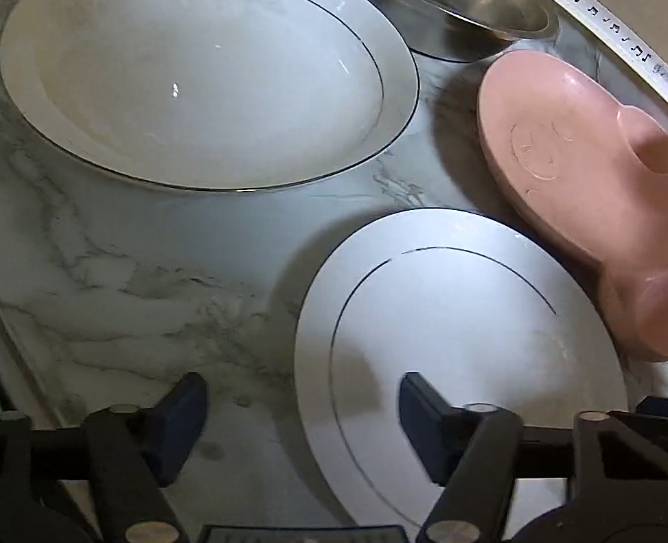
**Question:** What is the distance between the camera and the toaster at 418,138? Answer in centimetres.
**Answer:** can't see any toaster

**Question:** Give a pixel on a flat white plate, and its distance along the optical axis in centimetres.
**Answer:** 453,353, 20.0 centimeters

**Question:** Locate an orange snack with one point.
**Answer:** not in view

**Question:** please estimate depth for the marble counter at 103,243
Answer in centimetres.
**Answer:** around 18.2 centimeters

